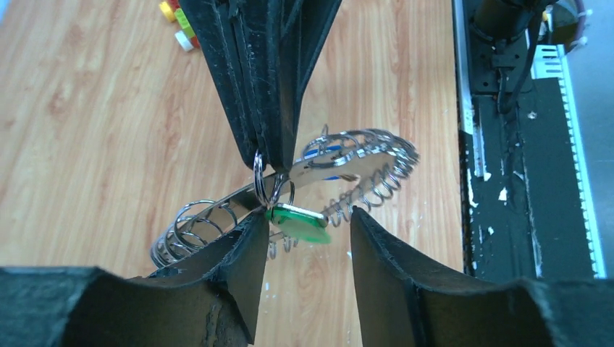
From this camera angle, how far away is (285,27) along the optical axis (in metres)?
0.085

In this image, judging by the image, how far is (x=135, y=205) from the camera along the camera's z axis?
0.393 meters

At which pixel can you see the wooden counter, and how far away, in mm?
(108, 130), 428 mm

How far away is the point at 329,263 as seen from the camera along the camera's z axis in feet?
1.148

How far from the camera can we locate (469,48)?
1.317 ft

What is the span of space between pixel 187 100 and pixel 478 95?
38.2cm

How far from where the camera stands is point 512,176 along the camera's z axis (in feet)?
1.168

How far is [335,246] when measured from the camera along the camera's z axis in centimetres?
35.4

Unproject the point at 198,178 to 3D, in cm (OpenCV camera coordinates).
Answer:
(-14.3, 0.3, 39.4)

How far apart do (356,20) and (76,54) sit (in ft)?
1.390

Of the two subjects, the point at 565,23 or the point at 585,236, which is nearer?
the point at 585,236

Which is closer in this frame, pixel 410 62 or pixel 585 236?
pixel 585 236

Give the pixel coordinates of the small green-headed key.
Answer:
(299, 223)

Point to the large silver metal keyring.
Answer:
(347, 160)

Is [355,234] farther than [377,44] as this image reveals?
No

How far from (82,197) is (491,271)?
501 millimetres

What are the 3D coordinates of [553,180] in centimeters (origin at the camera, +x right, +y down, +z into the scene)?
(27.0, 0.4, 34.8)

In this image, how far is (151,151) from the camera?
0.412 metres

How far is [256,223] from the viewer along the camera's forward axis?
11.8 centimetres

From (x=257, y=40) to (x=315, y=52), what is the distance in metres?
0.040
